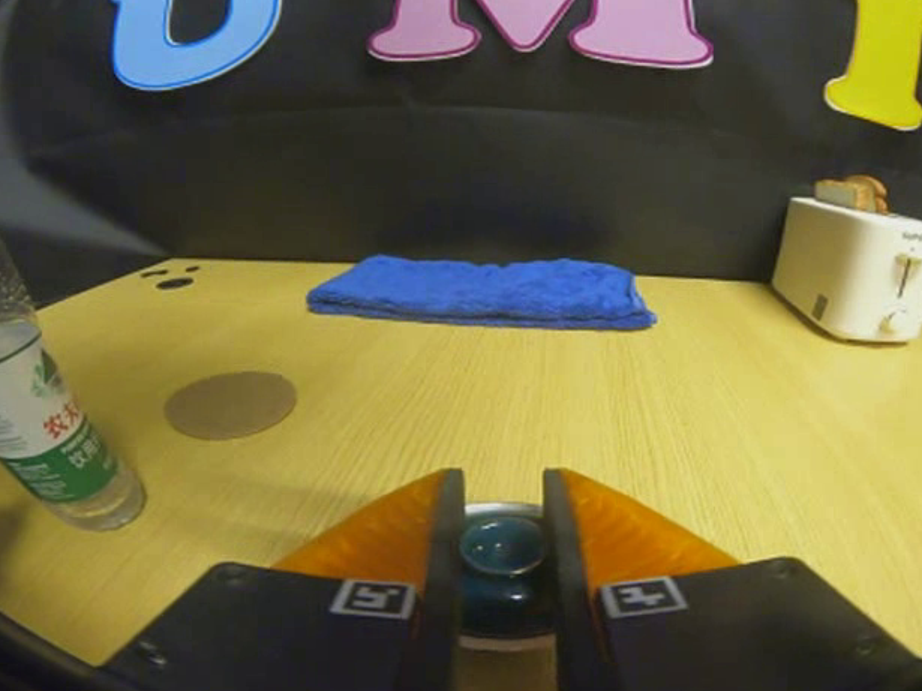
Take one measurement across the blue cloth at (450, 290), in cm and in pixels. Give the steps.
True size: about 37.5 cm
Edges: (317, 287), (641, 296)
Apparent size = sqrt((641 - 317)^2 + (296 - 287)^2) = 324 px
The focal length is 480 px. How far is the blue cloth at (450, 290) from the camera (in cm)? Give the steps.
Distance from the camera = focal length * true size / apparent size = 480 * 37.5 / 324 = 55.6 cm
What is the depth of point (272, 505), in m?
0.218
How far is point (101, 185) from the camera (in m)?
0.618
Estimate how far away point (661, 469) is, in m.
0.260
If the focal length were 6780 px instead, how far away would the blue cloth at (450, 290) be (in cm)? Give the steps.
Distance from the camera = focal length * true size / apparent size = 6780 * 37.5 / 324 = 784.7 cm
